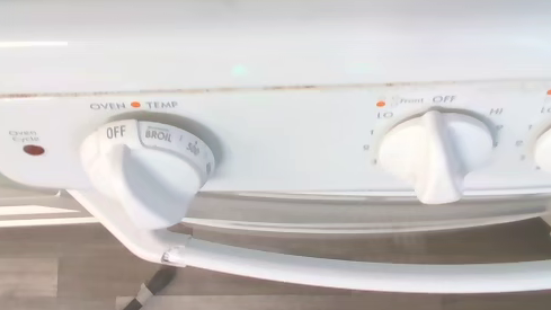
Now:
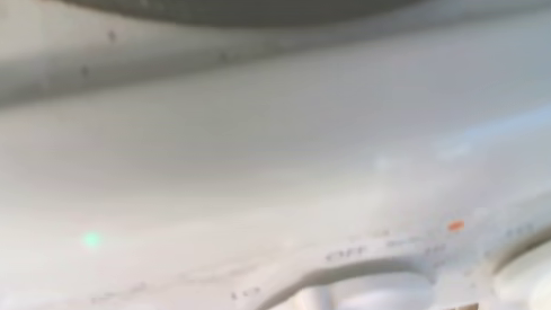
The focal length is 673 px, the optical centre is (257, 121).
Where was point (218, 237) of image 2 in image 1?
out of view
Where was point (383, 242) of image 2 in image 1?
out of view
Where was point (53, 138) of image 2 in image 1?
out of view
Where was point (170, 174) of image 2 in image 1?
out of view
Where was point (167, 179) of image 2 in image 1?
out of view
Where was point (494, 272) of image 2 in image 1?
out of view
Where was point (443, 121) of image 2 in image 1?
out of view
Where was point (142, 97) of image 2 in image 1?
out of view
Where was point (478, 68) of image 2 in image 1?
out of view
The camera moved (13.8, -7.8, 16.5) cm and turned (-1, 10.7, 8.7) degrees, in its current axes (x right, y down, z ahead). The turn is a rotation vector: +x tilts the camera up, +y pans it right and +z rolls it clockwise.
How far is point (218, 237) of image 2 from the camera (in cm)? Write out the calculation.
In image 1: out of view, so can't triangulate
Estimated depth ≈ 12.8 cm
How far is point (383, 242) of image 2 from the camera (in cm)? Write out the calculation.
In image 1: out of view, so can't triangulate
Estimated depth ≈ 15.3 cm
